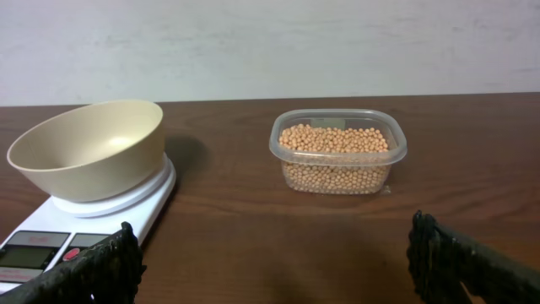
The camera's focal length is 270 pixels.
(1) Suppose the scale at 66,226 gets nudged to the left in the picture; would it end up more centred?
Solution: no
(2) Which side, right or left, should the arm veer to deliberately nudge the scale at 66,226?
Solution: left
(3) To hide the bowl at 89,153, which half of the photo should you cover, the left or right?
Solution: left
